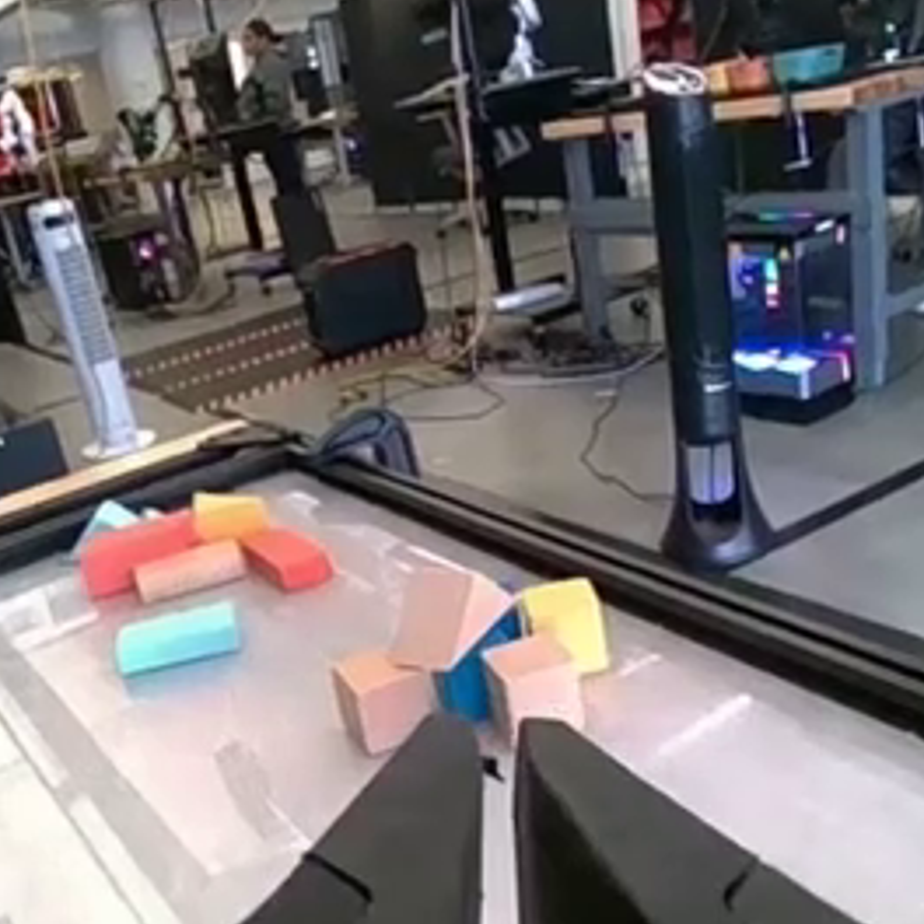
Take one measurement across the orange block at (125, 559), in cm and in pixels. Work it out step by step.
Real size ~ 7.0 cm
Edges: (80, 575), (193, 537)
Size in the image = sqrt((193 - 80)**2 + (575 - 537)**2) = 119 px
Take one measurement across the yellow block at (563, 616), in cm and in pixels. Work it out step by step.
Real size ~ 3.8 cm
Edges: (553, 584), (582, 670)
Size in the image = sqrt((582 - 553)**2 + (670 - 584)**2) = 91 px
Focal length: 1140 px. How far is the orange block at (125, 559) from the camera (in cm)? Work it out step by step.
Distance = focal length * real size / size in the image = 1140 * 7.0 / 119 = 67.1 cm
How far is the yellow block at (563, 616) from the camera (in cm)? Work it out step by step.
Distance = focal length * real size / size in the image = 1140 * 3.8 / 91 = 47.6 cm
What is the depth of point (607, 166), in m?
3.91
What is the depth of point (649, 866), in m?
0.07
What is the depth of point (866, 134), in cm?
325.6
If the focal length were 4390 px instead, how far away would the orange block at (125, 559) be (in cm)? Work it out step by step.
Distance = focal length * real size / size in the image = 4390 * 7.0 / 119 = 258.2 cm
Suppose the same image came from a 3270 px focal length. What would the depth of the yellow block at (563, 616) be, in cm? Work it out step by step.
Distance = focal length * real size / size in the image = 3270 * 3.8 / 91 = 136.5 cm
